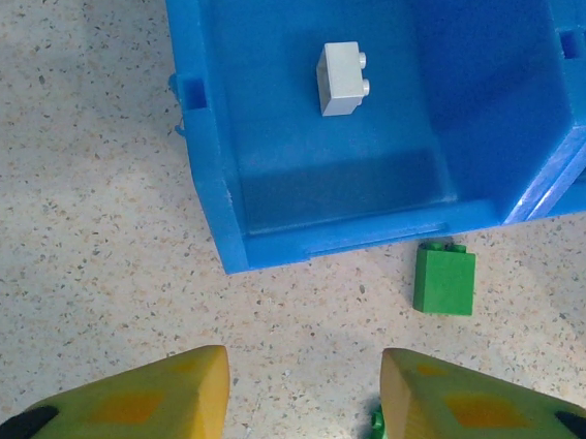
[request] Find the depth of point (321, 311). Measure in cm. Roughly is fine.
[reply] It's roughly 25 centimeters from the lens.
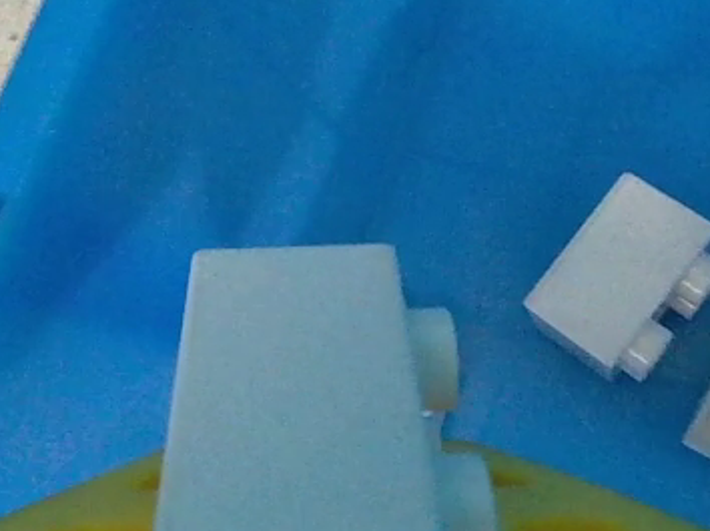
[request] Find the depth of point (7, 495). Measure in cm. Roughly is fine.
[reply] It's roughly 10 centimeters from the lens.
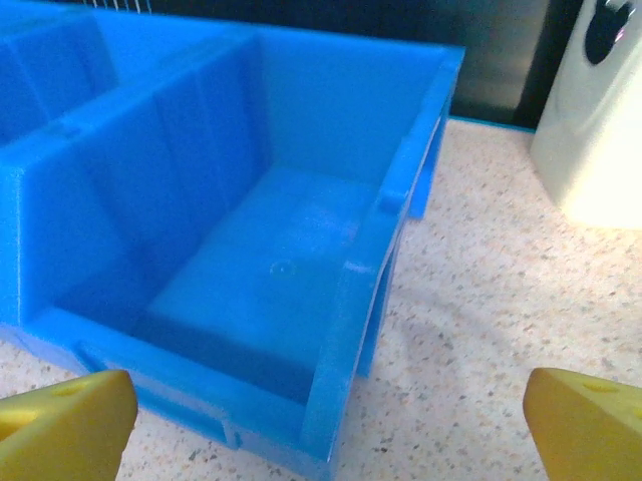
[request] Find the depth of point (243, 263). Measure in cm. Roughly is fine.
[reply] It's roughly 26 centimeters from the lens.
